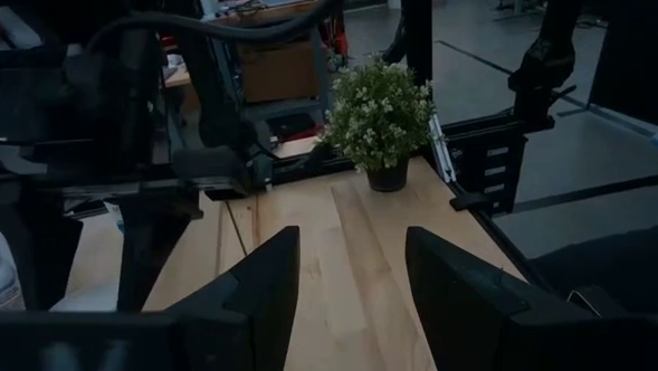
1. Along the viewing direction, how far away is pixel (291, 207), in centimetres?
approximately 65.1 cm
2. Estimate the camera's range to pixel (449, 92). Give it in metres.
approximately 3.236 m
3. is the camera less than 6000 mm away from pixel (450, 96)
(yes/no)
yes
